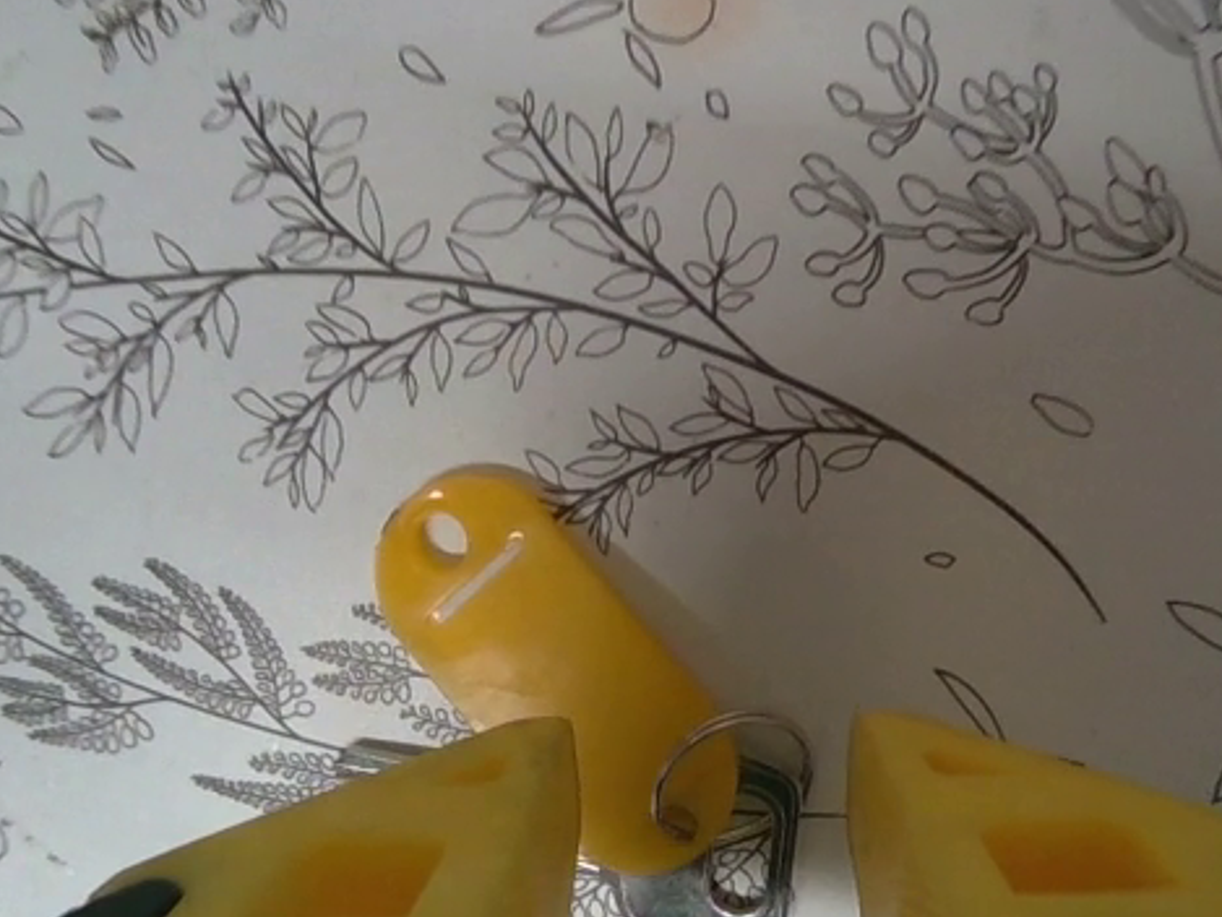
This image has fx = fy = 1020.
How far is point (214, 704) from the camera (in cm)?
11.8
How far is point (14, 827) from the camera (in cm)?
12.3
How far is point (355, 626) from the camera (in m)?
0.12
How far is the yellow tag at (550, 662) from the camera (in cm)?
11.0
